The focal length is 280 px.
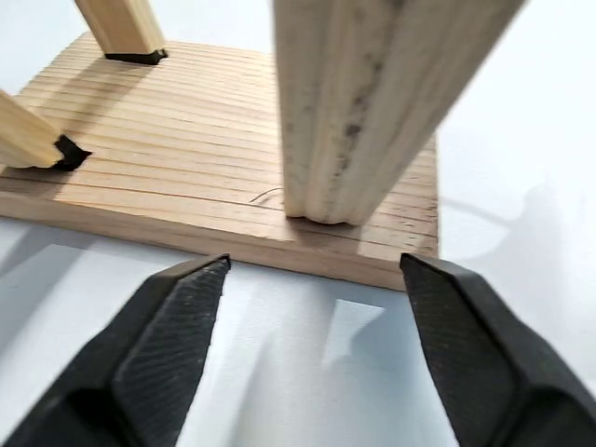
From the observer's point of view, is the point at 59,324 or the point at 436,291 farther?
the point at 59,324

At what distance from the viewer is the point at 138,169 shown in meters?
0.15

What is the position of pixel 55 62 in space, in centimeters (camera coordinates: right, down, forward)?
(-18.2, -12.9, 20.1)

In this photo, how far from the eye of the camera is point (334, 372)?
122mm

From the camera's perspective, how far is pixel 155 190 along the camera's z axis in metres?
0.14

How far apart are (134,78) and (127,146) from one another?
0.230ft

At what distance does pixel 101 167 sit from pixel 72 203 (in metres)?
0.02

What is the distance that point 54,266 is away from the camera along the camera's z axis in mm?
145

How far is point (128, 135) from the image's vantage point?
160mm

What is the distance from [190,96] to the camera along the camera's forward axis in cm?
18.0

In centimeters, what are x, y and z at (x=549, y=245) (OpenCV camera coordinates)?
(13.4, 0.2, 15.5)

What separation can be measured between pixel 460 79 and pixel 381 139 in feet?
0.07

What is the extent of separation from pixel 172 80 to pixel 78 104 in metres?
0.06

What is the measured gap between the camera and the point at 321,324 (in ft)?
0.43

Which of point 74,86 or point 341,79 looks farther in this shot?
point 74,86

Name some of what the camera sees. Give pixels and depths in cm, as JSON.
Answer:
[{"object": "leg", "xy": [373, 102], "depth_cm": 6.8}, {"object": "board", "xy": [187, 187], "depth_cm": 14.0}]

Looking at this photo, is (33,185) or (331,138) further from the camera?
(33,185)

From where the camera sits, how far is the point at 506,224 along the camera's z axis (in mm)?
162
